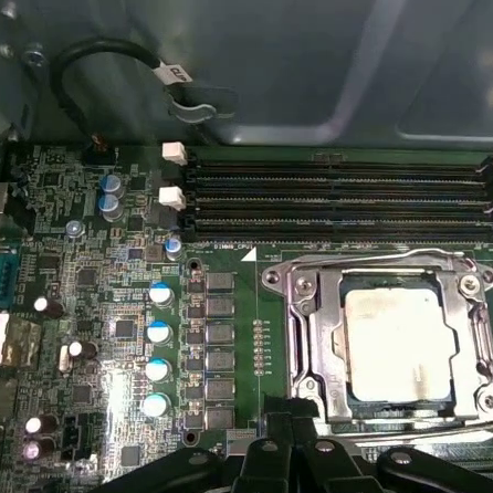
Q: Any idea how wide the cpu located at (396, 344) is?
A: I'd put it at 4.4 cm.
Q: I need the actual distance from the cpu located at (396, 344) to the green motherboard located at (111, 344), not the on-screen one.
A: Estimated: 11.1 cm.
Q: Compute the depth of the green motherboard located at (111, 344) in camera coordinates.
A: The camera is 17.0 cm from the green motherboard located at (111, 344).
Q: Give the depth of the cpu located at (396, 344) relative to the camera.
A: Around 17.1 cm.
